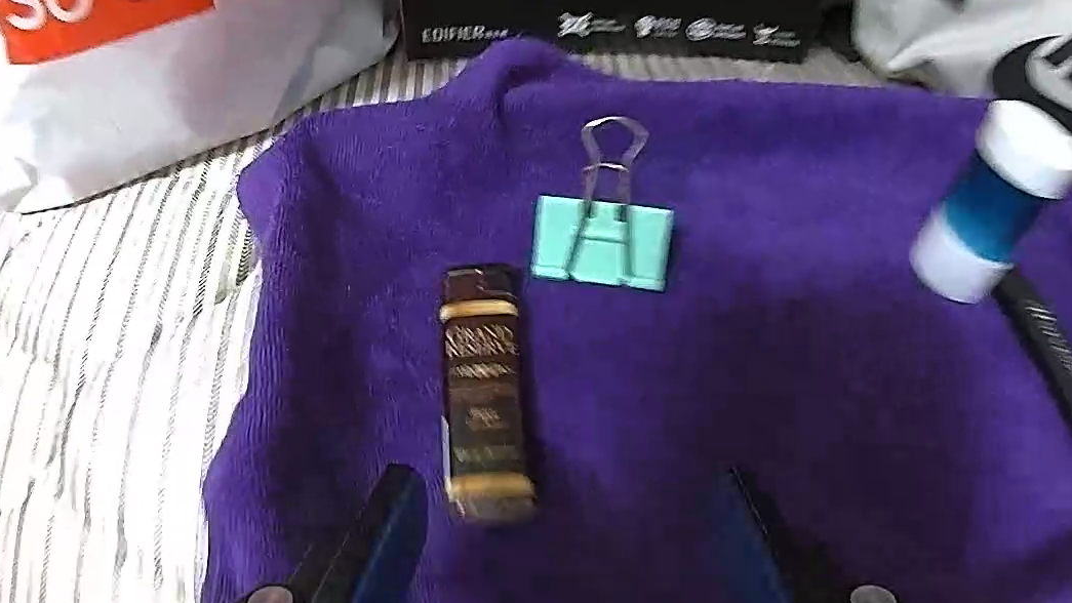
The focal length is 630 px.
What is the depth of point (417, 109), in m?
0.199
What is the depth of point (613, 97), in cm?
21.3
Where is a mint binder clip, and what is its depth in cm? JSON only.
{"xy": [602, 240], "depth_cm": 19.5}
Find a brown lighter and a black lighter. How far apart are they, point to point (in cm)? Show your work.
Brown lighter: pixel (485, 396), depth ≈ 16.7 cm
Black lighter: pixel (1055, 360), depth ≈ 18.6 cm
Difference across the image ≈ 20.6 cm
Depth difference = 18.6 - 16.7 = 1.9 cm
Distance = sqrt(difference across the image^2 + depth difference^2) = sqrt(20.6^2 + 1.9^2) = 20.7 cm
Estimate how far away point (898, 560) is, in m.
0.155
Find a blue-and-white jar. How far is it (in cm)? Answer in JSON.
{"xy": [997, 201], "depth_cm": 17.3}
